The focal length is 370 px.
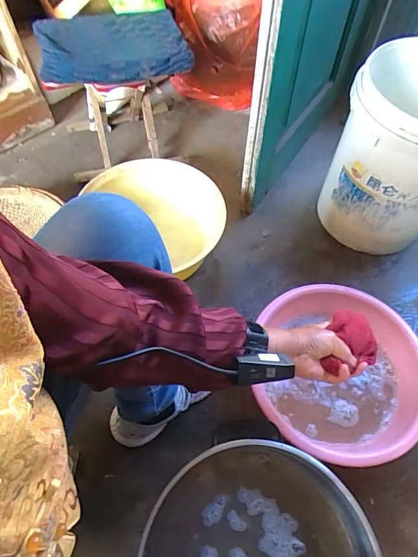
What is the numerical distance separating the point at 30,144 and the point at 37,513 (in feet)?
3.312

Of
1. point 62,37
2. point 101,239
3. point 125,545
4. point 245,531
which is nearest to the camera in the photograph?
point 101,239

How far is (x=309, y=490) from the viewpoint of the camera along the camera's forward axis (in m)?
0.564

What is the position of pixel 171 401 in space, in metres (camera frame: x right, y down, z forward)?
(-0.064, 0.210, 0.625)

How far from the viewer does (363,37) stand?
1.148 meters

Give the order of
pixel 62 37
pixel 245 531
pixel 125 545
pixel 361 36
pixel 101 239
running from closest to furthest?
1. pixel 101 239
2. pixel 245 531
3. pixel 125 545
4. pixel 62 37
5. pixel 361 36

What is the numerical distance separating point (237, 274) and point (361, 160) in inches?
13.98

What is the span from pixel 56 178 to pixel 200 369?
0.793 m

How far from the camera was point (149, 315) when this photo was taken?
0.381 metres

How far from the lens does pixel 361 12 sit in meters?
1.039

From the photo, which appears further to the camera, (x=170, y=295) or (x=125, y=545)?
(x=125, y=545)

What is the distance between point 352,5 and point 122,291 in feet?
3.618

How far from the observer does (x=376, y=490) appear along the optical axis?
659mm

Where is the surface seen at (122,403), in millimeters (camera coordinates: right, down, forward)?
(-139, 199, 588)

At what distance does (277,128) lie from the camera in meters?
0.905

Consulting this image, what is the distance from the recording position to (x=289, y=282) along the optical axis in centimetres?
84.6

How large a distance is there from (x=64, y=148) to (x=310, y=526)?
1.047 metres

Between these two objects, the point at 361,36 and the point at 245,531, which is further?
the point at 361,36

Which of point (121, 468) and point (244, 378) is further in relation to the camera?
point (121, 468)

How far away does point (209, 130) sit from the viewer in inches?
43.22

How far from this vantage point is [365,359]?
51.0 centimetres

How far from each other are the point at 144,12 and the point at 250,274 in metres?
0.677

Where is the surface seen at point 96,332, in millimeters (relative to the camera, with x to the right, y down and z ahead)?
(-96, 46, 310)
